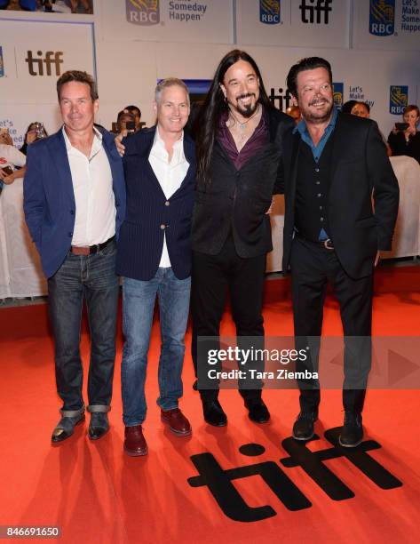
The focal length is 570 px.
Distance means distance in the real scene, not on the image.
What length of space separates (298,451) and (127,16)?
321 inches

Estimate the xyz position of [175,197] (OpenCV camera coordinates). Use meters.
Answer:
(-0.17, -0.36, 2.79)

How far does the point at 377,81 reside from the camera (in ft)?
36.4

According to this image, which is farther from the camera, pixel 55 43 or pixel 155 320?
pixel 55 43

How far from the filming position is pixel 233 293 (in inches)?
121

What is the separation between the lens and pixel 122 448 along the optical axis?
3.00 m

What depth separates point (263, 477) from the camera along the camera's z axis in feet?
8.86

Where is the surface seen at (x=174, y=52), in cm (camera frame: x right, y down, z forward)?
(-59, -367, 953)

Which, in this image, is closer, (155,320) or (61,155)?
(61,155)

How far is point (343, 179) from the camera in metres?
2.64

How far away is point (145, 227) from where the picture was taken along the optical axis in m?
2.78

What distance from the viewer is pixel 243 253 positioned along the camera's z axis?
291 cm

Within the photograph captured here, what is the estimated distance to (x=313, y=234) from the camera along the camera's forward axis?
2799 mm

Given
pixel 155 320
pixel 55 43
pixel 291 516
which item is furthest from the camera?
pixel 55 43

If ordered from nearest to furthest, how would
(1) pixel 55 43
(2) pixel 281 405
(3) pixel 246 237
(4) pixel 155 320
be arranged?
(3) pixel 246 237 < (2) pixel 281 405 < (4) pixel 155 320 < (1) pixel 55 43

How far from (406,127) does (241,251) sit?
235 inches

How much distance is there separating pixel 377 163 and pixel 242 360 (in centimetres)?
129

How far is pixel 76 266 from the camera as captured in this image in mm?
2877

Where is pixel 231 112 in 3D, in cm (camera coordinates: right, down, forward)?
(11, -80, 286)

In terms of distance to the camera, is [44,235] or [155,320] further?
[155,320]

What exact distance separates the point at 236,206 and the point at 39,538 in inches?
67.5

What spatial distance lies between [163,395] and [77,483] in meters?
0.70

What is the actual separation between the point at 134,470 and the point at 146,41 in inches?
318
